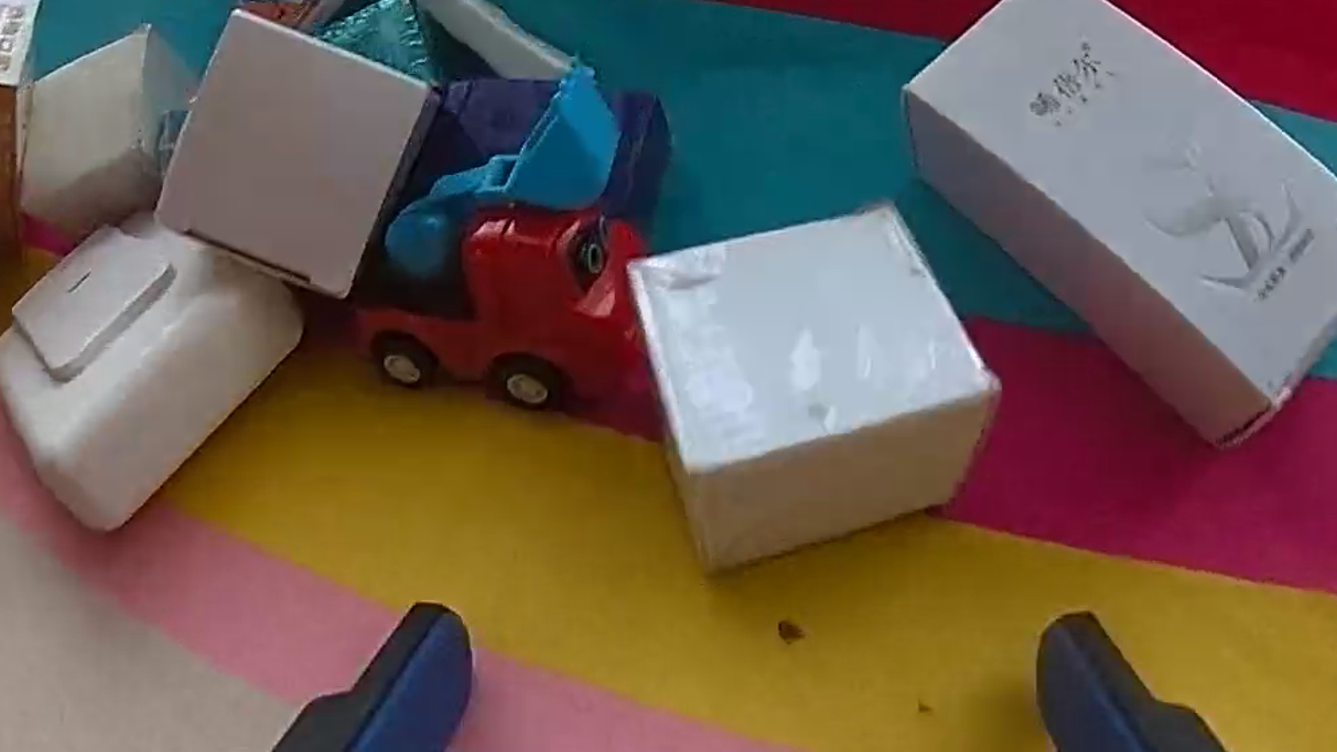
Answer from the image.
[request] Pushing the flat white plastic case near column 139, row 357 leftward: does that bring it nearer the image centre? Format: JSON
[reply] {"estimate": "no"}
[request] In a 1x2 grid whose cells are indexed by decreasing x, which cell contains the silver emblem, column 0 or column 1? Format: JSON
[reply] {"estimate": "column 0"}
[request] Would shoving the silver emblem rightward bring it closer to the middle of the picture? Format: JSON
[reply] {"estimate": "no"}
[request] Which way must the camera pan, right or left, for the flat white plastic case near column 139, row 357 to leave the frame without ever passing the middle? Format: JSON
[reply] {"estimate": "right"}
